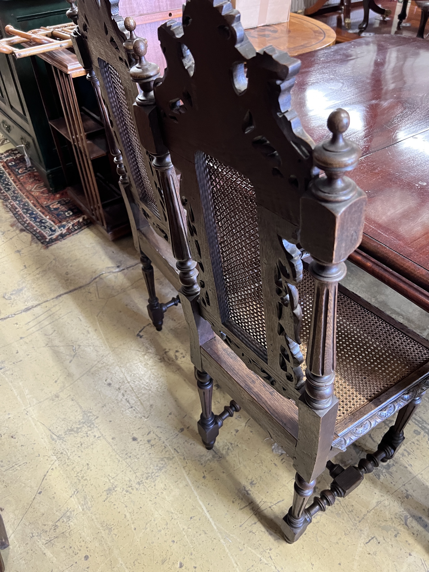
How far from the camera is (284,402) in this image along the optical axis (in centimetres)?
108

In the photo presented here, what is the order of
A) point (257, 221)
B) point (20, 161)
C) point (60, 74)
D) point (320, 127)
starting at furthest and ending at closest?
point (20, 161)
point (60, 74)
point (320, 127)
point (257, 221)

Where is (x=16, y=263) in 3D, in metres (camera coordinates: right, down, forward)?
(-1.09, -0.12, 2.43)

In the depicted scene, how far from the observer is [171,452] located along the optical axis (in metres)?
1.58

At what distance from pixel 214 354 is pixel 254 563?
25.4 inches

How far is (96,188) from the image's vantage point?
93.0 inches

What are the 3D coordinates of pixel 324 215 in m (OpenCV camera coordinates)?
(0.14, -0.09, 0.55)

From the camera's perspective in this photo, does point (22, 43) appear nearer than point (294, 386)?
No

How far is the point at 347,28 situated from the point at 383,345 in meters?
3.45

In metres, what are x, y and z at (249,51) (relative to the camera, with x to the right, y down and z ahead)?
(0.04, -0.30, 0.56)

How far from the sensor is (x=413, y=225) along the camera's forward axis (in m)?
1.02

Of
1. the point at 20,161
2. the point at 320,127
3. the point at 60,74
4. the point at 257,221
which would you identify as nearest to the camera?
the point at 257,221

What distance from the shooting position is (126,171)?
57.8 inches

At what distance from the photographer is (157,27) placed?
1.90 metres

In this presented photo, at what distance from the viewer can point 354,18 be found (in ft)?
12.9

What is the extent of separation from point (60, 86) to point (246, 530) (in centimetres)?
205

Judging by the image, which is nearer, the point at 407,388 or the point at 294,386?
the point at 294,386

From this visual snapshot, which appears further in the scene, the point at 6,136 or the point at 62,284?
the point at 6,136

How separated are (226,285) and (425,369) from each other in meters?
0.58

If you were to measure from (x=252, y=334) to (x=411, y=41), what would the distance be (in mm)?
1808

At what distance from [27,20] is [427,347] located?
2.61 metres

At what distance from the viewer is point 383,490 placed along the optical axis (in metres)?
1.44

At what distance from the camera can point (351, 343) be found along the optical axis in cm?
120
